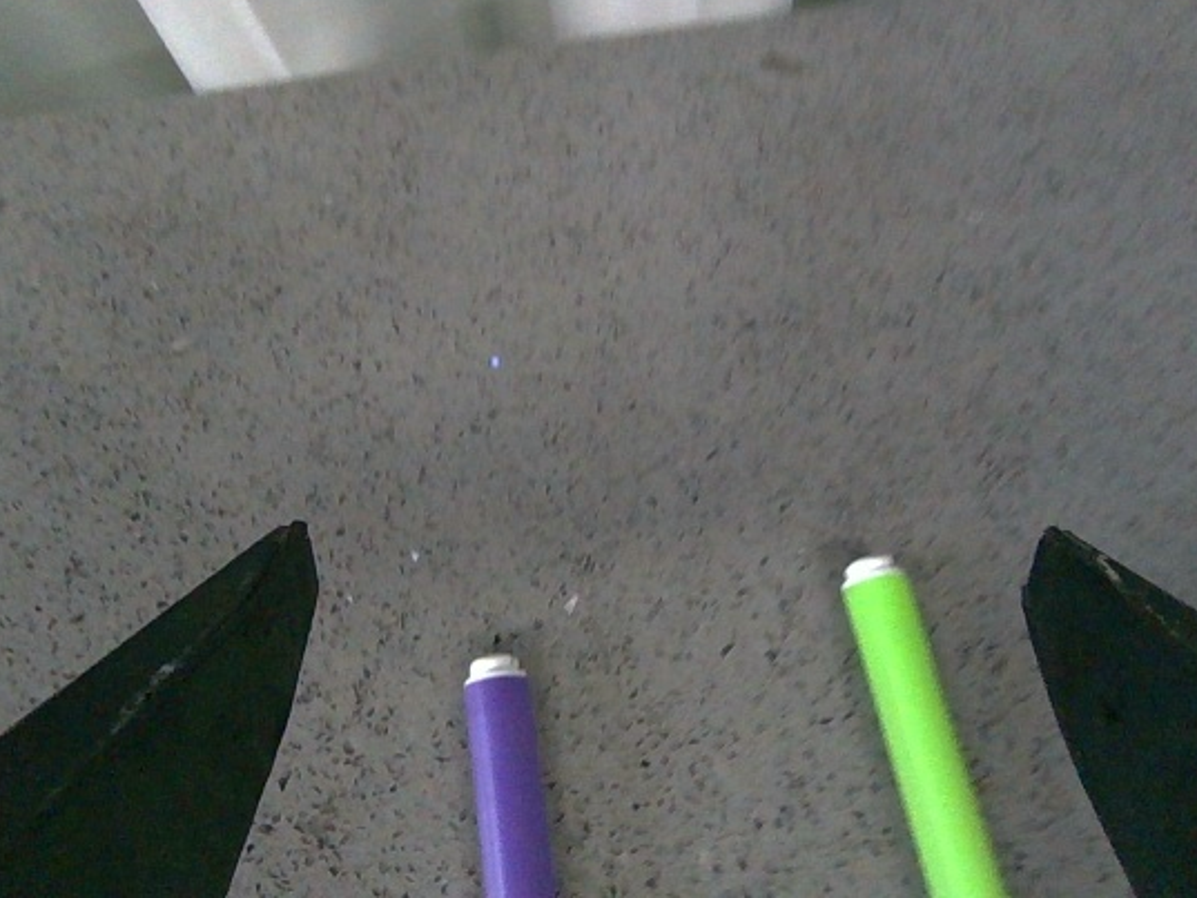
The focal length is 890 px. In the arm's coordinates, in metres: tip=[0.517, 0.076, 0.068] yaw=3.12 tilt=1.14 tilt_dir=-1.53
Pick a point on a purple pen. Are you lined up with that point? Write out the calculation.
Purple pen: pixel (518, 863)
Going straight down, the gripper lands at: (680, 784)
Offset right in the picture ≈ -0.036 m
Offset up in the picture ≈ -0.018 m
Picture right, in the arm's axes = (cos(yaw), sin(yaw)) = (cos(3.12), sin(3.12)) = (-1.000, 0.022)
Picture up, in the arm's axes = (-sin(yaw), cos(yaw)) = (-0.022, -1.000)
Move = offset right × picture right + offset up × picture up = -0.036 × (-1.000, 0.022) + (-0.018) × (-0.022, -1.000) = (0.036, 0.017) m
Target = tip + move = (0.517, 0.076) + (0.036, 0.017) = (0.553, 0.093) m
Length of the move = √(0.036² + 0.017²) = 0.040 m
Lined up (within 0.02 m)? 0.040 ≥ 0.02, so no
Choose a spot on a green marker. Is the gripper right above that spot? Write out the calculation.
Green marker: pixel (948, 832)
Going straight down, the gripper lands at: (680, 784)
Offset right in the picture ≈ 0.058 m
Offset up in the picture ≈ -0.011 m
Picture right, in the arm's axes = (cos(yaw), sin(yaw)) = (cos(3.12), sin(3.12)) = (-1.000, 0.022)
Picture up, in the arm's axes = (-sin(yaw), cos(yaw)) = (-0.022, -1.000)
Move = offset right × picture right + offset up × picture up = 0.058 × (-1.000, 0.022) + (-0.011) × (-0.022, -1.000) = (-0.058, 0.012) m
Target = tip + move = (0.517, 0.076) + (-0.058, 0.012) = (0.459, 0.088) m
Length of the move = √((-0.058)² + 0.012²) = 0.059 m
Lined up (within 0.02 m)? 0.059 ≥ 0.02, so no
